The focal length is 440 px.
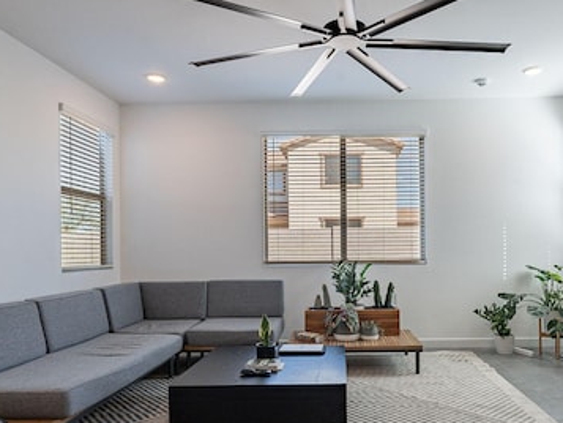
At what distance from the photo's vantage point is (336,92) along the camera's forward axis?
497 cm

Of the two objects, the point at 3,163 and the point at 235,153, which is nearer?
the point at 3,163

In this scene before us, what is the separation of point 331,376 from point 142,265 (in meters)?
3.36

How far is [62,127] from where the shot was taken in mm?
4559

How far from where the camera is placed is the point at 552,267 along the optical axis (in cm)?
469

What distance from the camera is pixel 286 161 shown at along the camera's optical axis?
5.33 metres

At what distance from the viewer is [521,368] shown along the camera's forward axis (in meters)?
3.89

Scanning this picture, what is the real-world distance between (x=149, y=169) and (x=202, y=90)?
1185 mm

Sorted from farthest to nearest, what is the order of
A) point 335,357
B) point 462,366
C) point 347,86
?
point 347,86 > point 462,366 > point 335,357

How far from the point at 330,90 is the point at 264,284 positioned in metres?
2.28

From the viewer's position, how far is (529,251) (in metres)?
4.76

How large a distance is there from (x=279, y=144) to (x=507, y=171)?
2.71 meters

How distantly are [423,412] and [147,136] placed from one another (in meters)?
4.34

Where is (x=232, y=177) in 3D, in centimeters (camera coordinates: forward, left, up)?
(538, 54, 38)

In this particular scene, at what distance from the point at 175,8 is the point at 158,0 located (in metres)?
0.12

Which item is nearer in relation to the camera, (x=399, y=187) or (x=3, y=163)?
(x=3, y=163)

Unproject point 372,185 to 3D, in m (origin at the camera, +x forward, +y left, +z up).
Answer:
(5.17, -1.12, 0.30)

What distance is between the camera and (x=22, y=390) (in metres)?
2.43

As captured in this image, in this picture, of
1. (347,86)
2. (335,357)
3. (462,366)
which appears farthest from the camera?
(347,86)

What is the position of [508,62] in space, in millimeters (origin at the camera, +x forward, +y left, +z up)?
(3984, -2143, 1392)

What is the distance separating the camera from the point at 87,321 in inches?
151

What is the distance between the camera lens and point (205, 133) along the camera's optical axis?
5.46 meters
